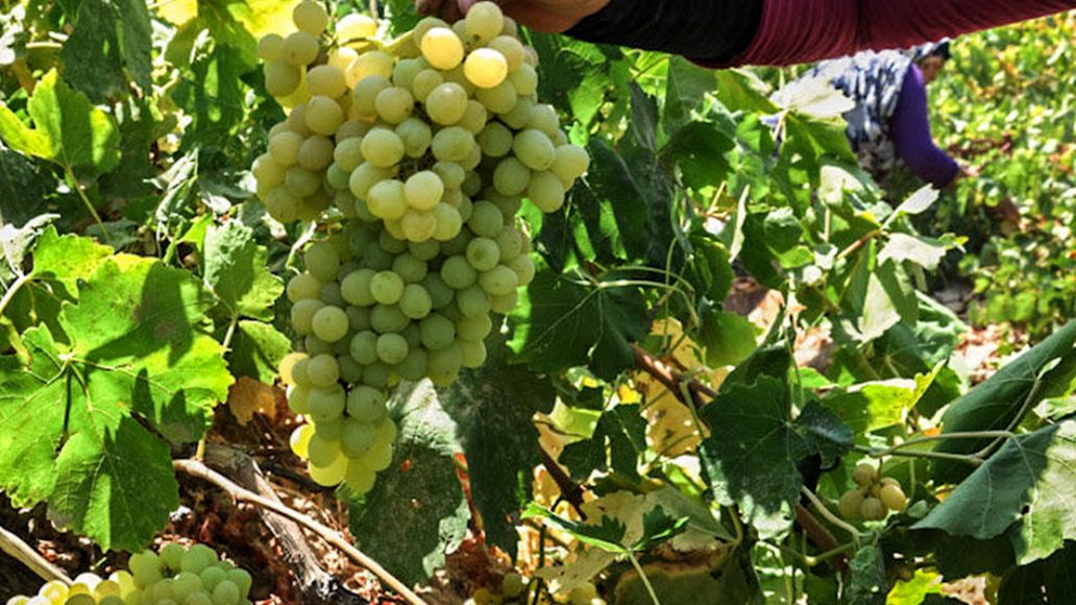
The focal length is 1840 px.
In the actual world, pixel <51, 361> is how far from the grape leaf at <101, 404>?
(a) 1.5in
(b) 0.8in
a
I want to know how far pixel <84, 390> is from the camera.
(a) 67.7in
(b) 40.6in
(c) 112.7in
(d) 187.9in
b
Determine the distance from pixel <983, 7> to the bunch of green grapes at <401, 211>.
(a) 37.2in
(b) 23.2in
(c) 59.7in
b
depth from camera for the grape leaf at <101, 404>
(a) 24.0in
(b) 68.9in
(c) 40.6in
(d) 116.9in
c
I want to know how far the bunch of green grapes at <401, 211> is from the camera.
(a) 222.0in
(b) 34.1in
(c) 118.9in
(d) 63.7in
b
